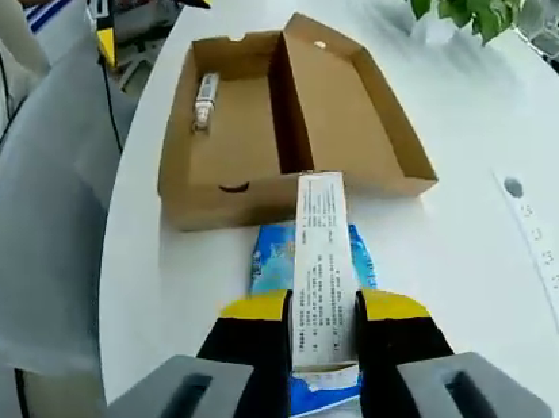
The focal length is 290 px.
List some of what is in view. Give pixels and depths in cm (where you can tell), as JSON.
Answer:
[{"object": "grey chair", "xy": [41, 238]}, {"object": "white strip", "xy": [540, 245], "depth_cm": 28.3}, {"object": "shoe box", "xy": [282, 123], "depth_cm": 40.5}, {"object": "slim white printed carton", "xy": [321, 252], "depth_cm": 13.2}, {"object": "white table", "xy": [500, 89], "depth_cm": 45.2}]

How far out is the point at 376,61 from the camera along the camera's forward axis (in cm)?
49.2

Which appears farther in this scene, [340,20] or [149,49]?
[149,49]

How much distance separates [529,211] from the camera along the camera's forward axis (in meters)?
0.311

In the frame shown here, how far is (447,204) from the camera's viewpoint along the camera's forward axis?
1.085 feet

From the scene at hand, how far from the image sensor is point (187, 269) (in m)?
0.311

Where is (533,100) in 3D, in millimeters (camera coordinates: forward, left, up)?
(437, -597, 237)

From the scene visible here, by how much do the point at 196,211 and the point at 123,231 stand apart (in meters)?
0.130

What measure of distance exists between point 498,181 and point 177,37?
29.20 inches

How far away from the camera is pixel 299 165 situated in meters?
0.317

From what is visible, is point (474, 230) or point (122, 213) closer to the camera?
point (474, 230)

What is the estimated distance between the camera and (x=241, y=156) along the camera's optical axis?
14.95 inches

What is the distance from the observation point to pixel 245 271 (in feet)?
1.011

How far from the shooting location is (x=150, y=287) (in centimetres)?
30.0

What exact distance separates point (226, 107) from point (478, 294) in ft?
1.461

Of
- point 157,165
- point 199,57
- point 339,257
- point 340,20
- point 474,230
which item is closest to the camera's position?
point 339,257

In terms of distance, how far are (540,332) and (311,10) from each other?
2.797 feet

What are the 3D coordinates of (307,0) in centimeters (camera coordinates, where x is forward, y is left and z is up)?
(66.5, -6.2, 59.9)
